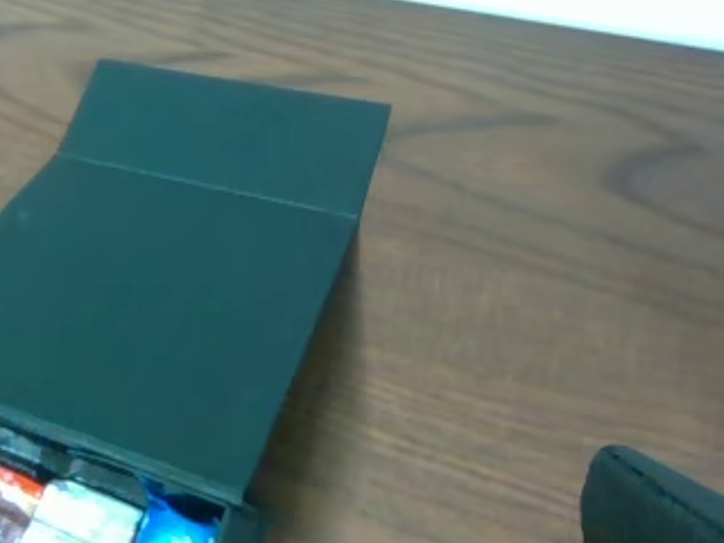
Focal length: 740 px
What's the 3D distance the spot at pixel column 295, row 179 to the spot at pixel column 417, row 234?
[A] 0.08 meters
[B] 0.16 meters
A
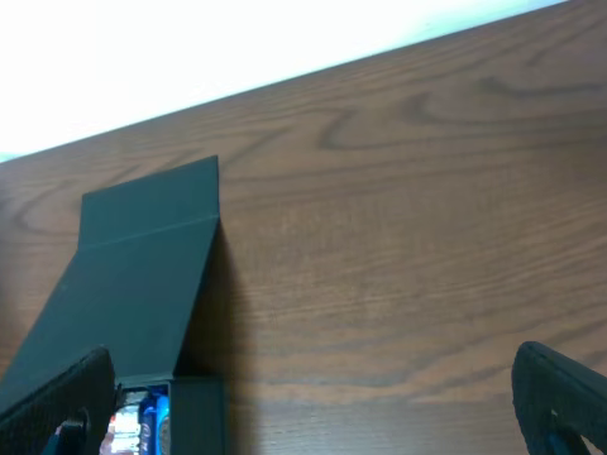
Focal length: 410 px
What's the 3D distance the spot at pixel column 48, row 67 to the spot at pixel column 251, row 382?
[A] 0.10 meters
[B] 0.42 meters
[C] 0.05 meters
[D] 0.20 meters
B
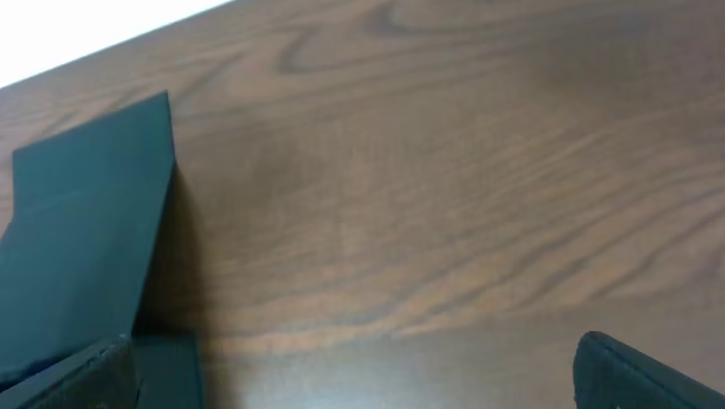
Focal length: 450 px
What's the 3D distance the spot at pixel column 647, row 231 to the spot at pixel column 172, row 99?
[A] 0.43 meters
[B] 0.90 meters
A
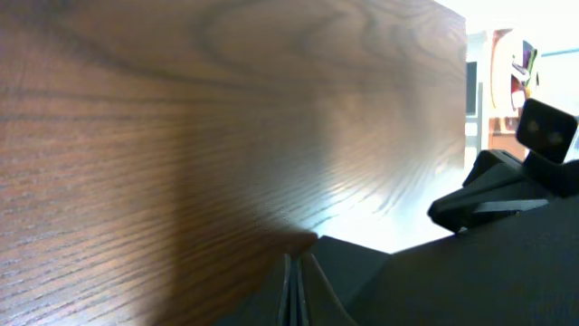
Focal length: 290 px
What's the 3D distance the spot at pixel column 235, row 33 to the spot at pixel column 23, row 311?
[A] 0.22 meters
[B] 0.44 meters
A
